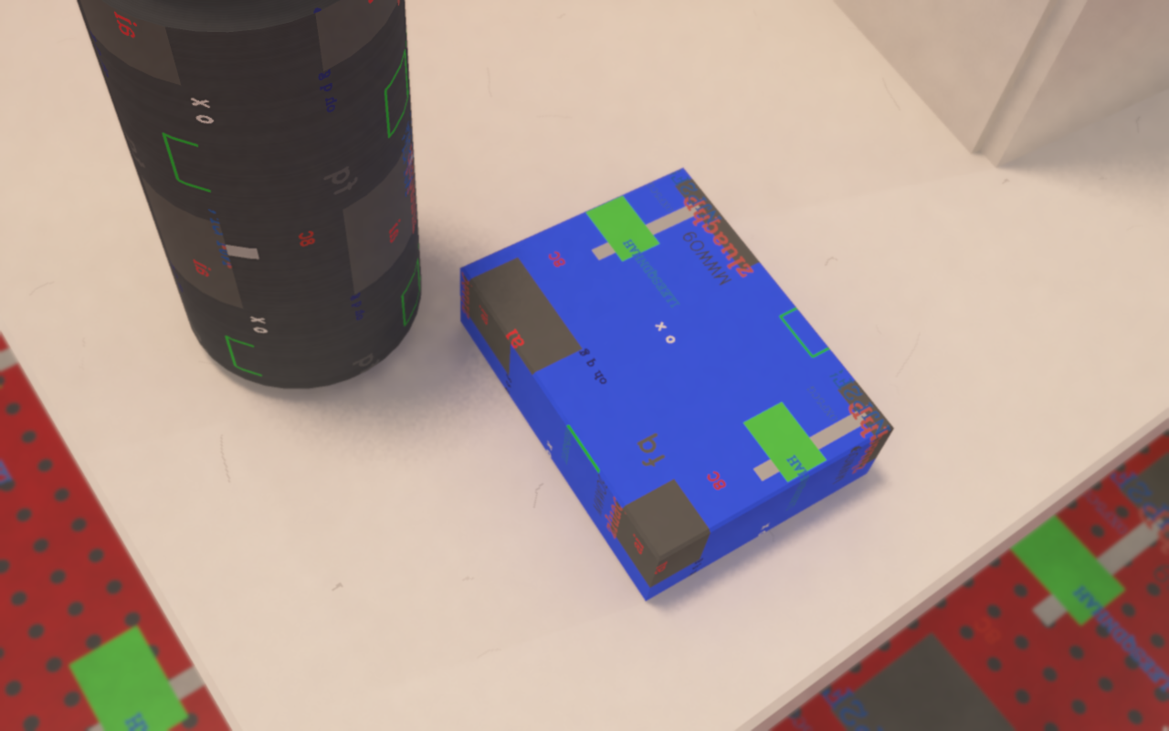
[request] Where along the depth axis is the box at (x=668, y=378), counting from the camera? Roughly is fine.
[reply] About 311 mm.
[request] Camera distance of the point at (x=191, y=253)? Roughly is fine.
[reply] About 283 mm.
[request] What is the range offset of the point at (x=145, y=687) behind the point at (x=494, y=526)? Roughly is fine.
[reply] About 597 mm.
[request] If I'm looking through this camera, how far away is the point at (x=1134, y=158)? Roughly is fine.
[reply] About 396 mm.
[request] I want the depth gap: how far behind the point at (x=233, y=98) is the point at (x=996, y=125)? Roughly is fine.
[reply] About 147 mm.
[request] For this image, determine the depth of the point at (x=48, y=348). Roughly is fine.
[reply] About 333 mm.
